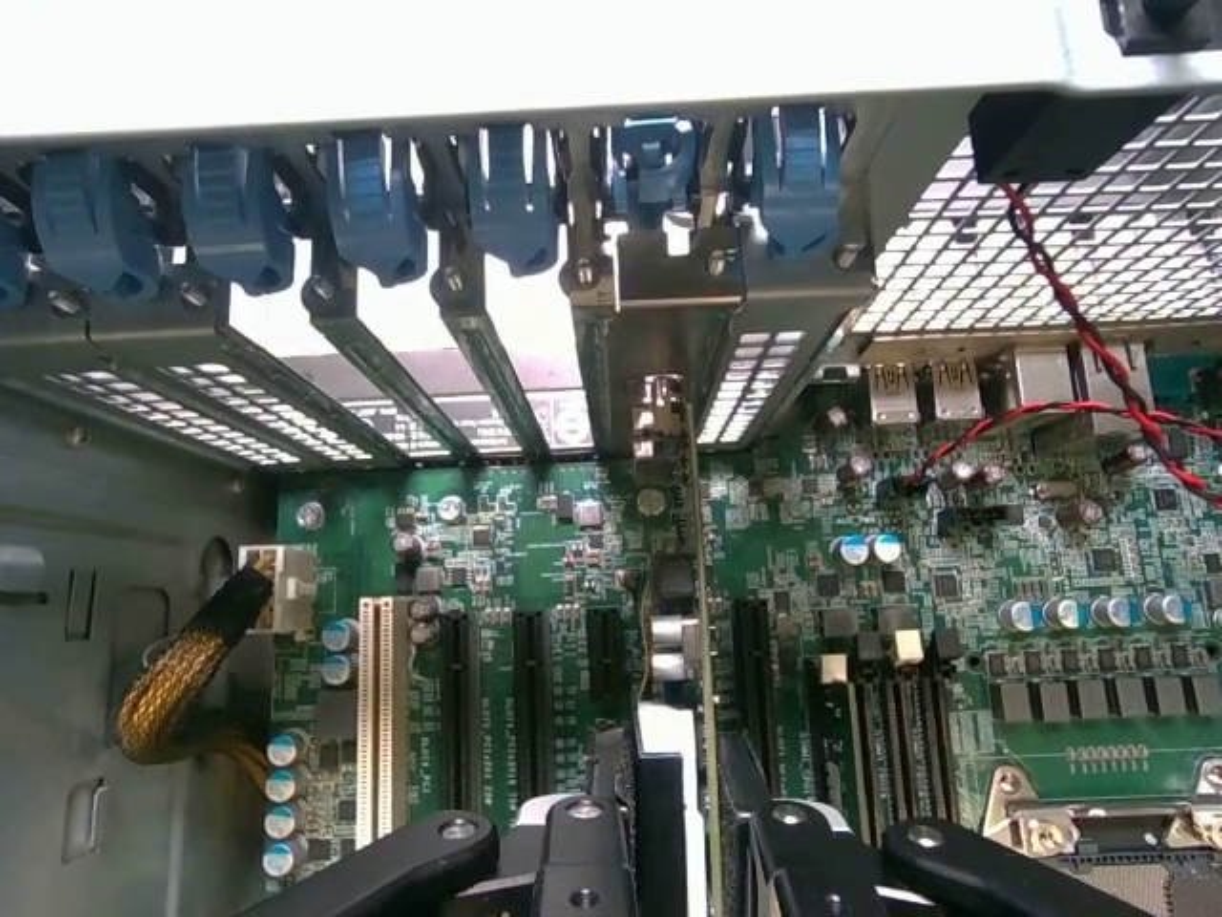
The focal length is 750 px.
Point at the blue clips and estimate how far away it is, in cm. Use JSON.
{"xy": [375, 203], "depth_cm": 10.3}
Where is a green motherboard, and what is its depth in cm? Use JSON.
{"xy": [497, 553], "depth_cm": 21.7}
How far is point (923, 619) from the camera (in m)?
0.211
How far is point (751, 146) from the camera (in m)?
0.107
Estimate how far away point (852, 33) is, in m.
0.077
